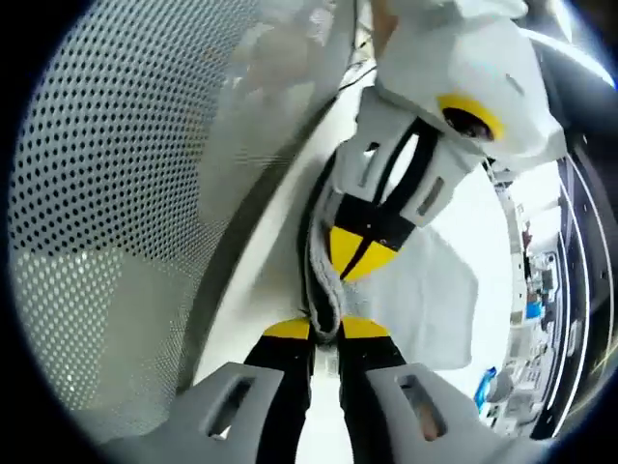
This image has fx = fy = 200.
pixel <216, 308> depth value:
111mm
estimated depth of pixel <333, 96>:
221mm
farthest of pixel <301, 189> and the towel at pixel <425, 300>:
The towel at pixel <425, 300>
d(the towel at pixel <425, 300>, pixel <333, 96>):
273mm
